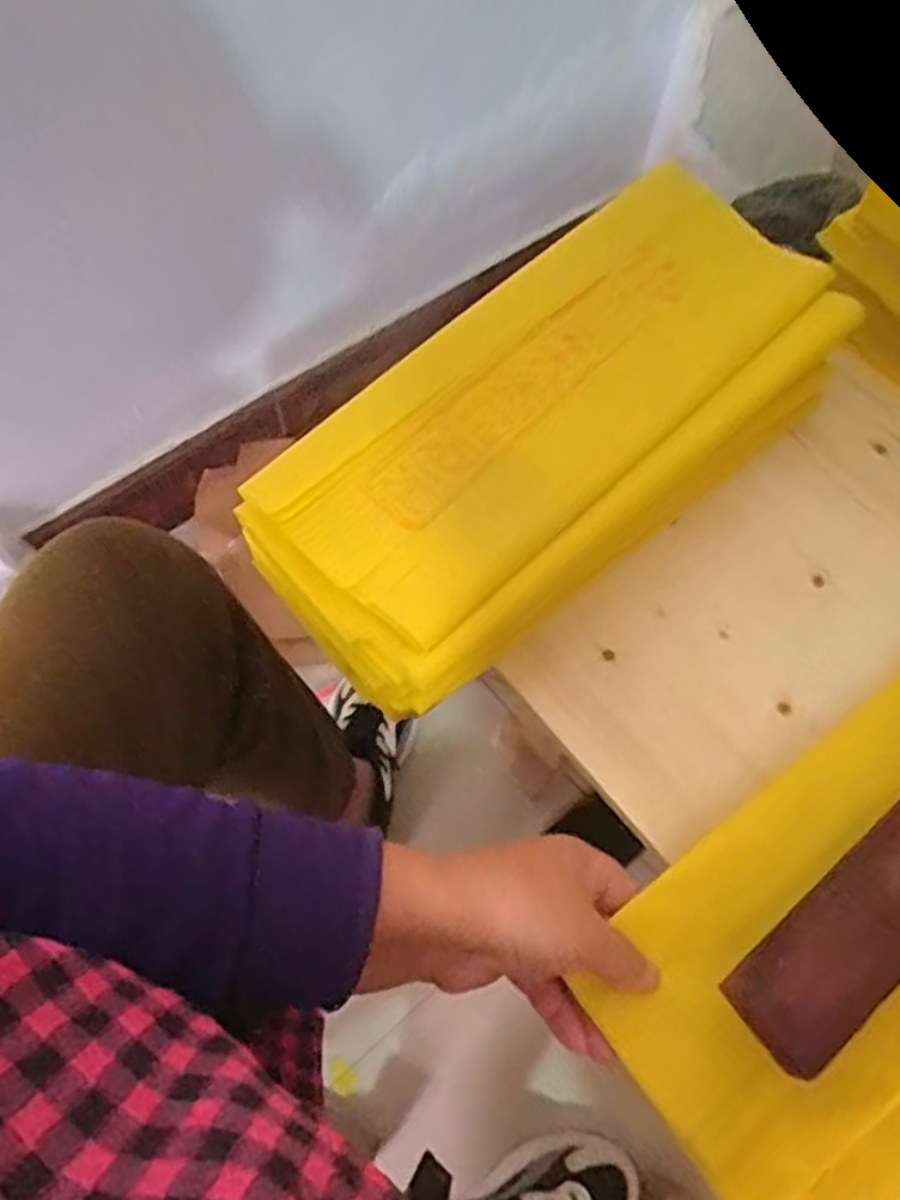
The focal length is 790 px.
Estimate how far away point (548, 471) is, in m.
0.429
